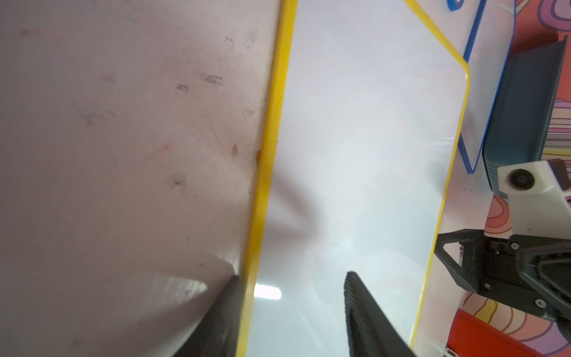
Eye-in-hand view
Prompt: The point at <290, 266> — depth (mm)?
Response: 116 mm.

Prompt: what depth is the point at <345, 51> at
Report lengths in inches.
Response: 4.4 in.

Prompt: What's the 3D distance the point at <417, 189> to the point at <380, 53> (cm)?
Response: 13.4 cm.

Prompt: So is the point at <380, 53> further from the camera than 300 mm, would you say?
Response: No.

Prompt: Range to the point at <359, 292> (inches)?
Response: 3.1 in.

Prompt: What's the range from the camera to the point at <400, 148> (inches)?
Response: 6.4 in.

